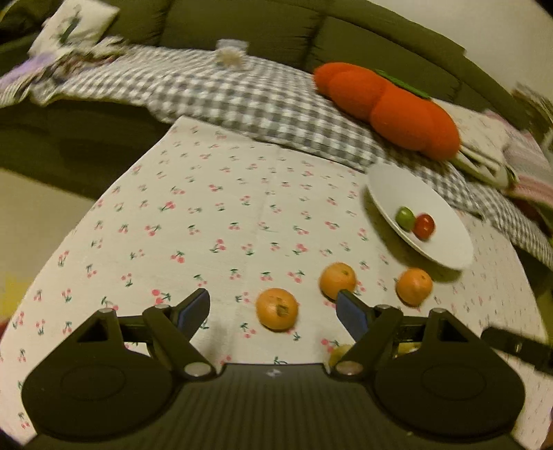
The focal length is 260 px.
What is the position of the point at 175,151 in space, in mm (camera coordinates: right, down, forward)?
(-141, -117, 340)

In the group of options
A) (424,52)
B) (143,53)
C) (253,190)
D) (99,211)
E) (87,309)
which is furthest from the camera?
(424,52)

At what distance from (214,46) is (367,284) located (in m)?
0.90

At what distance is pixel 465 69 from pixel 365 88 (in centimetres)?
77.6

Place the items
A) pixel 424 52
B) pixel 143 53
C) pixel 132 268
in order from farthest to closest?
pixel 424 52 → pixel 143 53 → pixel 132 268

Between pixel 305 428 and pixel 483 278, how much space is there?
45.0 centimetres

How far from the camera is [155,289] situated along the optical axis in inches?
7.76

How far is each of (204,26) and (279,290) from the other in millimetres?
957

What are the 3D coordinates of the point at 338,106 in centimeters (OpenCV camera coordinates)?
(12.7, -24.7, 45.1)

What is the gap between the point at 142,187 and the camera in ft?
0.89

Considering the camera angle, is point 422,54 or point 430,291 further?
point 422,54

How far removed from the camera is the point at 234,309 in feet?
0.68

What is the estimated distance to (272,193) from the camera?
32.5 centimetres

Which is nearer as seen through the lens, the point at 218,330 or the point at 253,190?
the point at 218,330

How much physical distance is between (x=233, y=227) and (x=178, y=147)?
0.17 metres

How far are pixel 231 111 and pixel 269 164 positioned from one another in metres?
0.12

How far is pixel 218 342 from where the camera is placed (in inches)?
7.18

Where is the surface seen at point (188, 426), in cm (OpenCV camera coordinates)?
(-1.7, 4.0, 3.9)

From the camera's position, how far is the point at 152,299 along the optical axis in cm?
19.1

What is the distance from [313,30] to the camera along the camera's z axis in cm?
69.9

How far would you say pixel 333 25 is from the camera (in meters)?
0.69

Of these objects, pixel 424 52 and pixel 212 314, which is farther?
pixel 424 52

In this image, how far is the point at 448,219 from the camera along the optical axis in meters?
0.36
